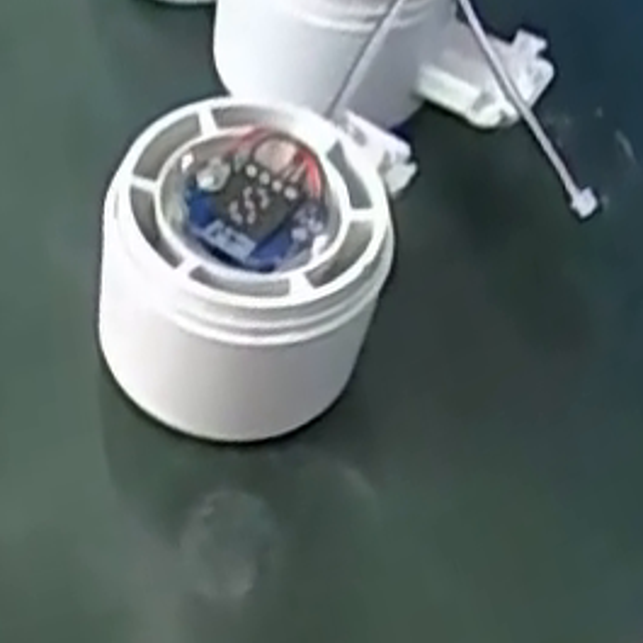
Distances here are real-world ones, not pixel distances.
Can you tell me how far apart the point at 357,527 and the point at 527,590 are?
0.126ft

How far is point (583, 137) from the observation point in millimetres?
388

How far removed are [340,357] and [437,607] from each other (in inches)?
2.24

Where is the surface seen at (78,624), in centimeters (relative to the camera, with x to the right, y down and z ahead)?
(-5.0, 6.3, 29.5)

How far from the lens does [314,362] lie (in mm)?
306

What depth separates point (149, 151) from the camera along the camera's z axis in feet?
0.970

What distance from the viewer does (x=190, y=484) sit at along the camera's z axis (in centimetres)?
31.6

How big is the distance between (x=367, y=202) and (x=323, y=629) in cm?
8.8

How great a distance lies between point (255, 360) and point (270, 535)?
4.2 cm

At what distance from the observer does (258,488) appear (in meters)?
0.314

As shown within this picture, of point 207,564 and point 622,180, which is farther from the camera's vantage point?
point 622,180

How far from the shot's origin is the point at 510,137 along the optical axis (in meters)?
0.378

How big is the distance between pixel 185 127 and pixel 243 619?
10.3 cm

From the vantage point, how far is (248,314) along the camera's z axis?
282 millimetres

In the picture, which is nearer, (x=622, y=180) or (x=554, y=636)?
(x=554, y=636)

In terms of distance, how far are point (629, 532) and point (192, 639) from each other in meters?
0.100

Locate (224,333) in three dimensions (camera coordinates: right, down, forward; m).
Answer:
(-0.019, 0.002, 0.281)

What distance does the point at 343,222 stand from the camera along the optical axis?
297mm

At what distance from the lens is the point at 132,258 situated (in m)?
0.285

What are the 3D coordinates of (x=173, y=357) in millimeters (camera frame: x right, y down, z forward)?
(-30, 7, 289)
